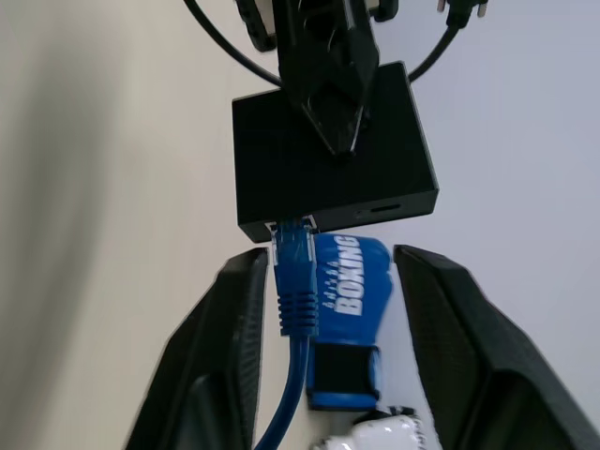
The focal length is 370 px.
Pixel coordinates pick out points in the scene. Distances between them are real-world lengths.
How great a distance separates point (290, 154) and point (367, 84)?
31 mm

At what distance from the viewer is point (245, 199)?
112 mm

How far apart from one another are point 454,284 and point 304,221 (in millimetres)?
50

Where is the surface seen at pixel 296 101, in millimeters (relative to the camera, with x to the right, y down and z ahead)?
(1, -37, 111)

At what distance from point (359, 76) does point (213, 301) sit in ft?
0.251

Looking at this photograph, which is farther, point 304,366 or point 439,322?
point 304,366

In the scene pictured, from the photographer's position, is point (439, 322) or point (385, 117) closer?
point (439, 322)

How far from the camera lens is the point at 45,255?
0.542 feet

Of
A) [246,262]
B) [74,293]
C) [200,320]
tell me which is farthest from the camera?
[74,293]

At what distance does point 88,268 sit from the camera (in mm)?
185

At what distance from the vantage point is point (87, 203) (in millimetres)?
193

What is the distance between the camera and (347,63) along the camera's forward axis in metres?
0.109

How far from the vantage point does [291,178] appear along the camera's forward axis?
0.366 feet

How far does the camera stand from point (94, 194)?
199mm

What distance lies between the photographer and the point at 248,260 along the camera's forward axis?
0.103 metres

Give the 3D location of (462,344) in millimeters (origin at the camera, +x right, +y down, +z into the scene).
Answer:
(29, 21, 63)
